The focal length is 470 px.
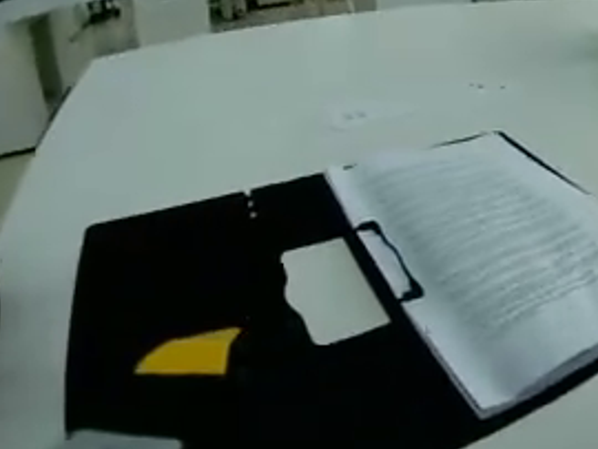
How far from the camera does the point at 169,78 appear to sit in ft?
2.671

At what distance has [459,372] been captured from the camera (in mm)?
270

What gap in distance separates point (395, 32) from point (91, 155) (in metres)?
0.668

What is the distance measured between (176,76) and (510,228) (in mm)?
669

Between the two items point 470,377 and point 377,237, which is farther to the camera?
point 377,237

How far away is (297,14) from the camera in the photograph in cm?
425.1

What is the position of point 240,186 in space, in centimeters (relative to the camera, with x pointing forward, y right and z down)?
(49.7, -6.3, -3.8)

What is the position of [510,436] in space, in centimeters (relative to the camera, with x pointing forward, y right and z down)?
(23.7, 11.0, 13.2)

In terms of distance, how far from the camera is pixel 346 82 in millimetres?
698

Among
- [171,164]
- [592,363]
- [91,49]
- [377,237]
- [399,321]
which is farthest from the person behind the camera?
[91,49]

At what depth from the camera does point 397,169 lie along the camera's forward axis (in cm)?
46.2

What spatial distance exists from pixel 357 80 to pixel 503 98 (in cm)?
23.1

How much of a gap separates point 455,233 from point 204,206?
0.817 feet

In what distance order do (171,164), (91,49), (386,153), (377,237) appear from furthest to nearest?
(91,49) > (171,164) > (386,153) > (377,237)

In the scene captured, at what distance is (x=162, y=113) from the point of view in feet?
2.236

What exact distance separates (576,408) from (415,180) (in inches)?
10.52

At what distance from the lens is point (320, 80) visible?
715 mm

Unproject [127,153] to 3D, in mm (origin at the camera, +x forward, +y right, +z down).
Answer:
(594, -235, -80)

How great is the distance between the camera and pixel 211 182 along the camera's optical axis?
510 millimetres

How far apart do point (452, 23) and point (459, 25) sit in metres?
0.023

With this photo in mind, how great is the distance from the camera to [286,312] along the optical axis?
0.348 meters

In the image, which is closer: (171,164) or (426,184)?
(426,184)
